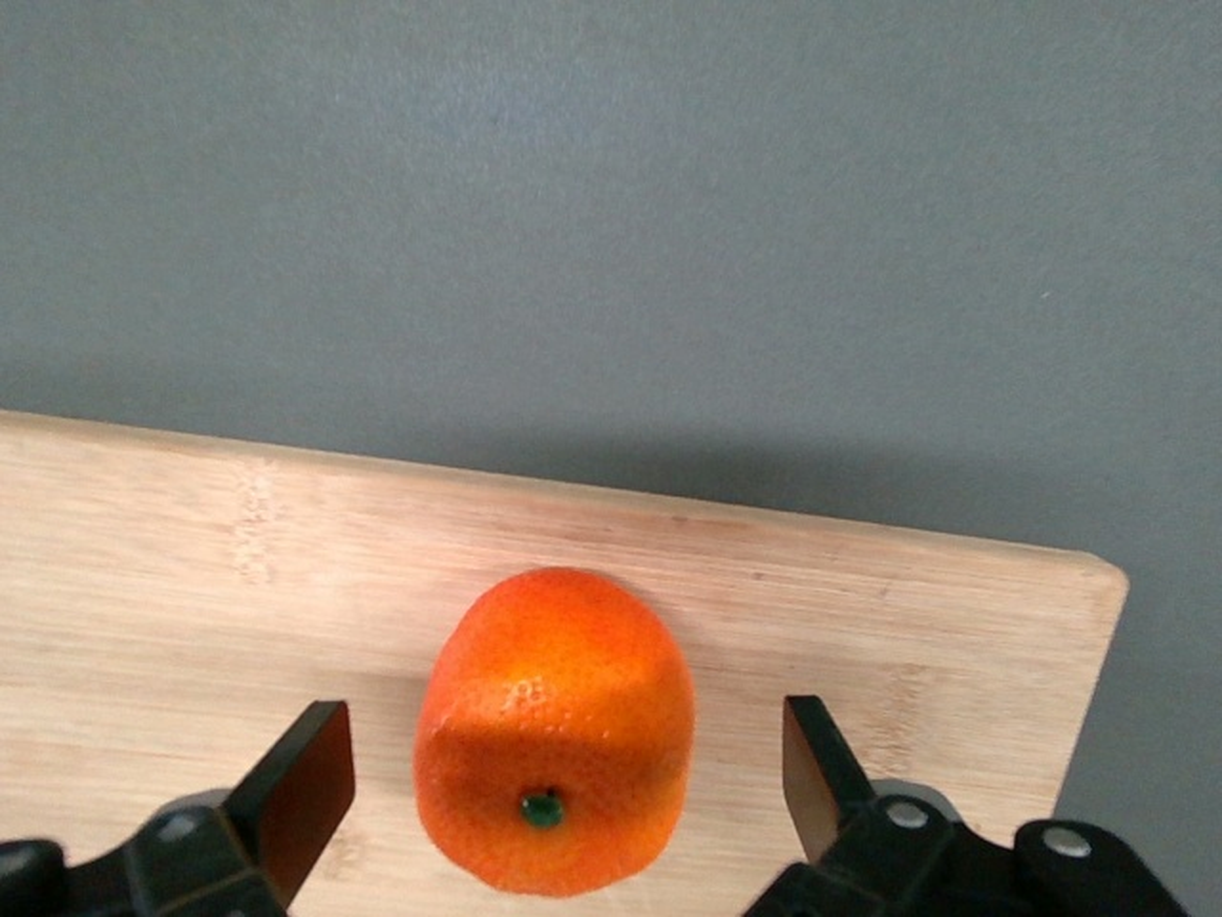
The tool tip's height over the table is 2.2 inches.
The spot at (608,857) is 2.9 inches above the table.
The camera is 7.9 inches above the table.
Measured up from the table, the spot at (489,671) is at 2.5 inches.
